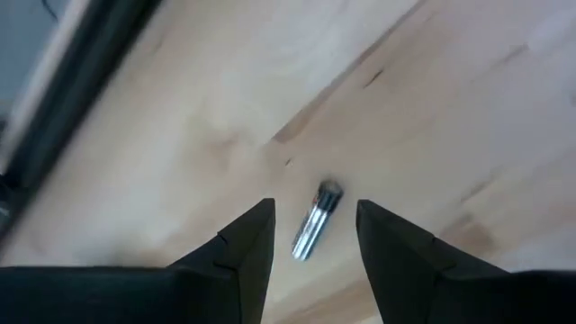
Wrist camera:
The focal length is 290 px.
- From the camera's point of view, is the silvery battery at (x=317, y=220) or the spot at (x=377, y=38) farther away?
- The silvery battery at (x=317, y=220).
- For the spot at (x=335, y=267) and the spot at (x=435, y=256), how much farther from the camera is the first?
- 121 mm.
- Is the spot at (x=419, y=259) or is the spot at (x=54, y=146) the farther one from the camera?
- The spot at (x=54, y=146).
